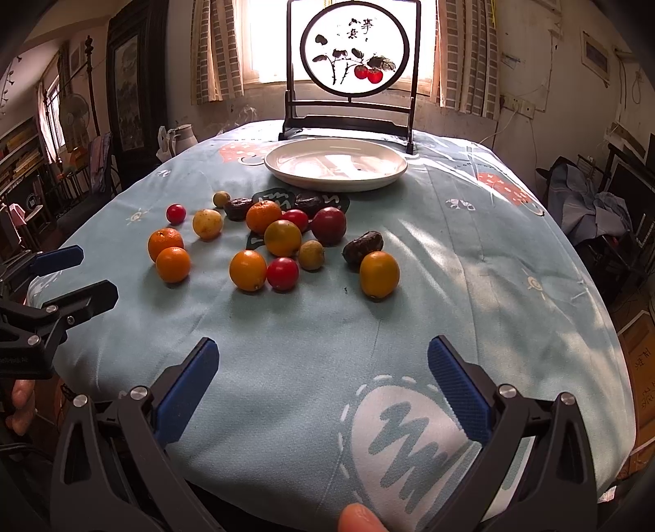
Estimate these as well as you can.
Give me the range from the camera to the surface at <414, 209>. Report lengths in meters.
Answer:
Roughly 0.338 m.
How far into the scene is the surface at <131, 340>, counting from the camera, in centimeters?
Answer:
Roughly 17.5 cm.
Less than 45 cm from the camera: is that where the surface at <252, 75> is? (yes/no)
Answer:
No.
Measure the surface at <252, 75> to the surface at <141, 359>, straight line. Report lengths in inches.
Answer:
Roughly 59.1 in.
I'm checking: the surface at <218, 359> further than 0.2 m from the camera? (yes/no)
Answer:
No.
